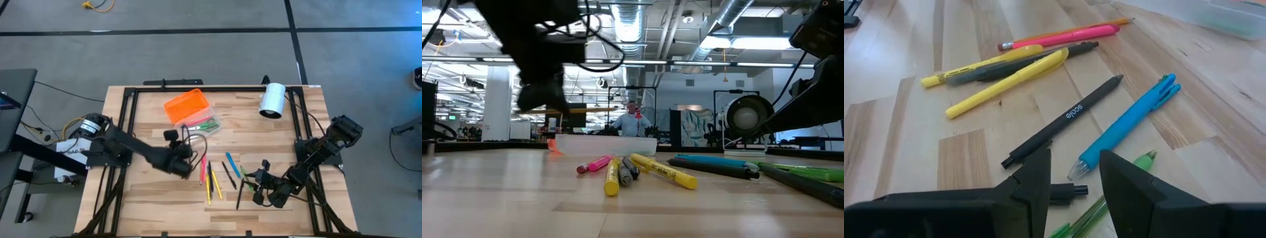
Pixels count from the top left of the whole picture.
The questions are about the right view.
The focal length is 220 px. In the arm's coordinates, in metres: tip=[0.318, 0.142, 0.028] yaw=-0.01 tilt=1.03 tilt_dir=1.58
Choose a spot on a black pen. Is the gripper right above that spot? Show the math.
Black pen: pixel (1065, 120)
Spot straight below the gripper: (1073, 189)
Gap right in the picture ≈ -0.005 m
Gap up in the picture ≈ 0.059 m
Picture right, in the arm's axes = (cos(yaw), sin(yaw)) = (cos(-0.01), sin(-0.01)) = (1.000, -0.010)
Picture up, in the arm's axes = (-sin(yaw), cos(yaw)) = (0.010, 1.000)
Move = gap right × picture right + gap up × picture up = -0.005 × (1.000, -0.010) + 0.059 × (0.010, 1.000) = (-0.004, 0.059) m
New position = tip + move = (0.318, 0.142) + (-0.004, 0.059) = (0.314, 0.201) m
Distance to move = √((-0.004)² + 0.059²) = 0.059 m
Lined up (within 0.02 m)? 0.059 ≥ 0.02, so no
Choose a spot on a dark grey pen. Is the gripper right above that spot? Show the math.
Dark grey pen: pixel (1022, 63)
Spot straight below the gripper: (1073, 189)
Gap right in the picture ≈ -0.049 m
Gap up in the picture ≈ 0.138 m
Picture right, in the arm's axes = (cos(yaw), sin(yaw)) = (cos(-0.01), sin(-0.01)) = (1.000, -0.010)
Picture up, in the arm's axes = (-sin(yaw), cos(yaw)) = (0.010, 1.000)
Move = gap right × picture right + gap up × picture up = -0.049 × (1.000, -0.010) + 0.138 × (0.010, 1.000) = (-0.048, 0.138) m
New position = tip + move = (0.318, 0.142) + (-0.048, 0.138) = (0.270, 0.280) m
Distance to move = √((-0.048)² + 0.138²) = 0.146 m
Lined up (within 0.02 m)? 0.146 ≥ 0.02, so no
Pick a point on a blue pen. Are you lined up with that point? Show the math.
Blue pen: pixel (1127, 125)
Spot straight below the gripper: (1073, 189)
Gap right in the picture ≈ 0.045 m
Gap up in the picture ≈ 0.051 m
Picture right, in the arm's axes = (cos(yaw), sin(yaw)) = (cos(-0.01), sin(-0.01)) = (1.000, -0.010)
Picture up, in the arm's axes = (-sin(yaw), cos(yaw)) = (0.010, 1.000)
Move = gap right × picture right + gap up × picture up = 0.045 × (1.000, -0.010) + 0.051 × (0.010, 1.000) = (0.046, 0.051) m
New position = tip + move = (0.318, 0.142) + (0.046, 0.051) = (0.364, 0.193) m
Distance to move = √(0.046² + 0.051²) = 0.069 m
Lined up (within 0.02 m)? 0.069 ≥ 0.02, so no
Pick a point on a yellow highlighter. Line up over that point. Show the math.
Yellow highlighter: pixel (1009, 81)
Spot straight below the gripper: (1073, 189)
Gap right in the picture ≈ -0.059 m
Gap up in the picture ≈ 0.108 m
Picture right, in the arm's axes = (cos(yaw), sin(yaw)) = (cos(-0.01), sin(-0.01)) = (1.000, -0.010)
Picture up, in the arm's axes = (-sin(yaw), cos(yaw)) = (0.010, 1.000)
Move = gap right × picture right + gap up × picture up = -0.059 × (1.000, -0.010) + 0.108 × (0.010, 1.000) = (-0.058, 0.109) m
New position = tip + move = (0.318, 0.142) + (-0.058, 0.109) = (0.260, 0.251) m
Distance to move = √((-0.058)² + 0.109²) = 0.123 m
Already lined up (within 0.02 m)? 0.123 ≥ 0.02, so no
